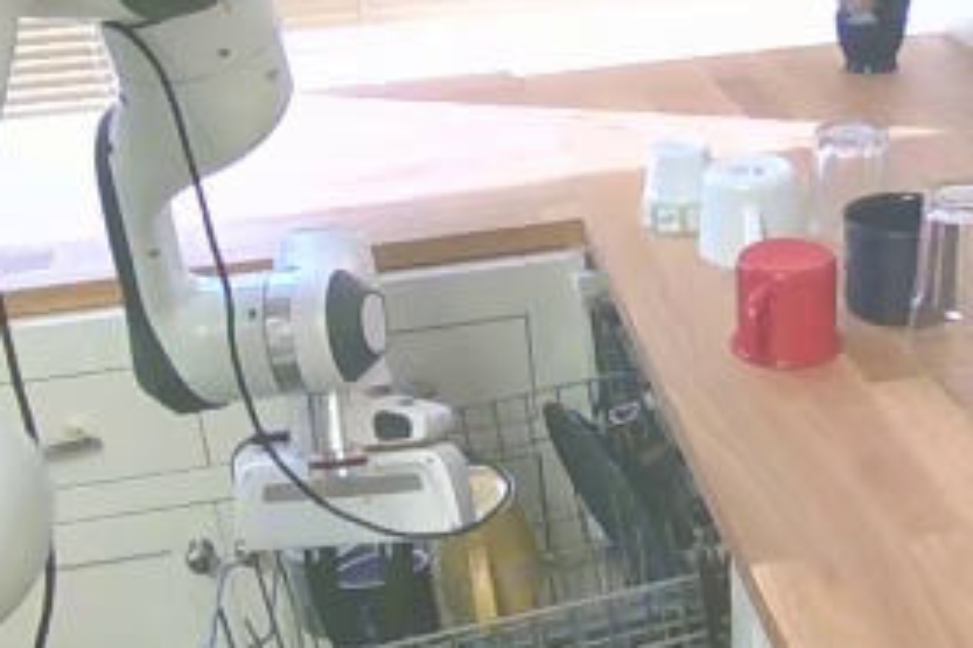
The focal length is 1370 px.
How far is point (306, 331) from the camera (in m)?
0.993
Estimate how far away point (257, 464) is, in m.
1.128
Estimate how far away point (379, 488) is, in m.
1.099
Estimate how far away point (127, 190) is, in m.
0.903
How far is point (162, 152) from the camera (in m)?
0.873
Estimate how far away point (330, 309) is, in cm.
99.6
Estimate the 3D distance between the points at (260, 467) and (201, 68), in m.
0.417
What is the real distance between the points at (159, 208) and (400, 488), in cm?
30.8
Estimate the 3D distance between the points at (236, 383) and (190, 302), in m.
0.067
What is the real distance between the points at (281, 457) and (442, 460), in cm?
14.4
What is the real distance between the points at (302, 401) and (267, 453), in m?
0.083
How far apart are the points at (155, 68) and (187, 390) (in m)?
0.280
